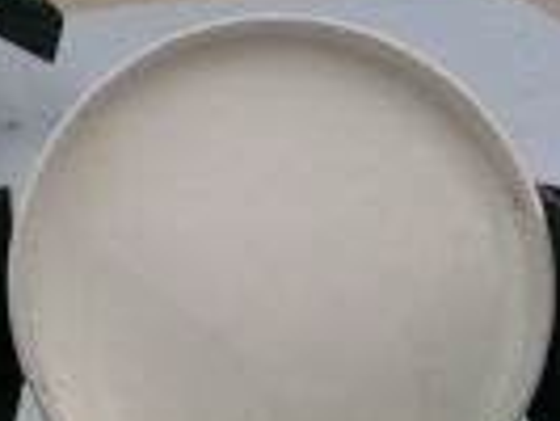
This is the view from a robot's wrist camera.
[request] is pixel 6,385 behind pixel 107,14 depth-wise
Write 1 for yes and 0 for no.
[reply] 0
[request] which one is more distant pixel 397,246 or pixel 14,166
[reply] pixel 14,166
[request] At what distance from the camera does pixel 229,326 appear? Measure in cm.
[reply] roughly 9.8 centimeters
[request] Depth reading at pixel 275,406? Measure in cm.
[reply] roughly 9.7 centimeters
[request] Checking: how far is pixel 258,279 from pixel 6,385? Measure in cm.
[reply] roughly 3.0 centimeters
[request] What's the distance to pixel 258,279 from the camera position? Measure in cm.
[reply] roughly 10.0 centimeters
